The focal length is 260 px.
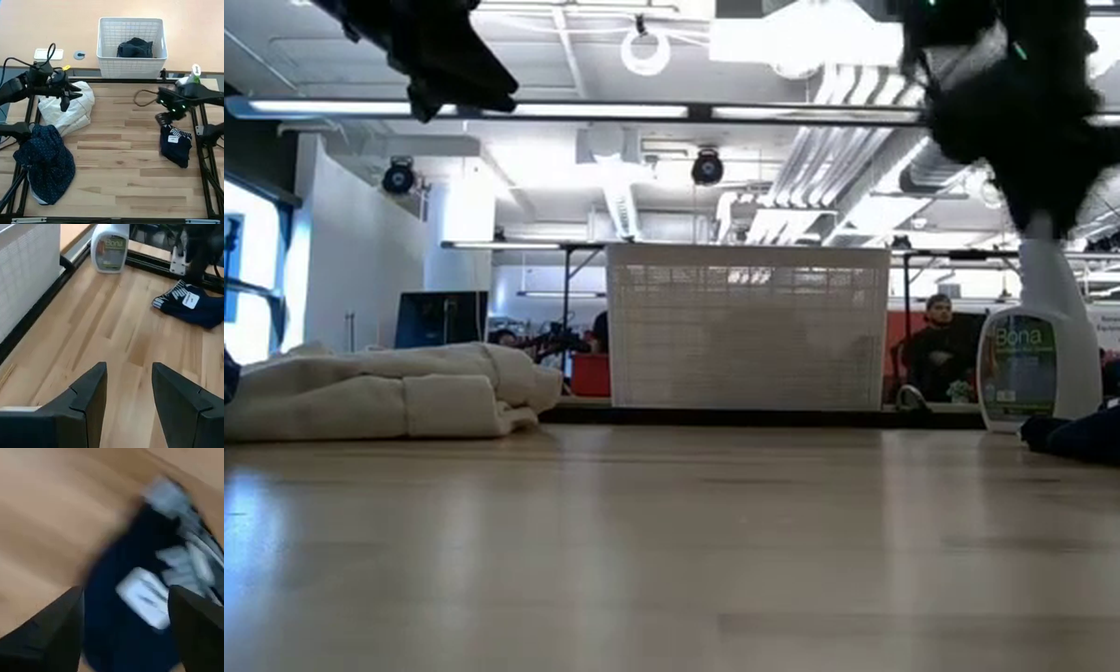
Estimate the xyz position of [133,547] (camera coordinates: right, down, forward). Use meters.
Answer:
(0.020, -0.012, 0.246)

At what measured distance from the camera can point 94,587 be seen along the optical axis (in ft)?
0.862

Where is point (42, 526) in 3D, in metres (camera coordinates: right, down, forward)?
(-0.070, -0.034, 0.261)

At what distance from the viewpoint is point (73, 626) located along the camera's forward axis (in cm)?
8.2

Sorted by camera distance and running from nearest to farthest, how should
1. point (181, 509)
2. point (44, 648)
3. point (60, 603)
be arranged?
point (44, 648)
point (60, 603)
point (181, 509)

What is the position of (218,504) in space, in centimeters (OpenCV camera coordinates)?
(9.8, -5.2, 24.5)

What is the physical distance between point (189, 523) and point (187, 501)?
0.88 inches

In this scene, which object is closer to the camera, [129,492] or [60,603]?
[60,603]

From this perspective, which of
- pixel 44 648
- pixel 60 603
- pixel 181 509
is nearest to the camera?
pixel 44 648

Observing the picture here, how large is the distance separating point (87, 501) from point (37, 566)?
8.7cm

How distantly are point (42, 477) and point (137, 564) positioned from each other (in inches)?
4.77

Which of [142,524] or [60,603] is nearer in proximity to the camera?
[60,603]

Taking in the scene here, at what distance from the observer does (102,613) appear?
26.1cm

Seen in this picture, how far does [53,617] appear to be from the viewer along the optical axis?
0.246ft

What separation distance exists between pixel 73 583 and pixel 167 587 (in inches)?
3.95

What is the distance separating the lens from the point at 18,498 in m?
0.252

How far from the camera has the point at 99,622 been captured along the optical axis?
0.261m

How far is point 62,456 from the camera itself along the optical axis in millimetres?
237

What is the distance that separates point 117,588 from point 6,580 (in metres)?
0.125

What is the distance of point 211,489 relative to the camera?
0.788 ft

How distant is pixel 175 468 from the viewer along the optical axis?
236mm

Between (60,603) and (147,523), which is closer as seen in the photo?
(60,603)

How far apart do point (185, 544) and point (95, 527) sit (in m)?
0.087
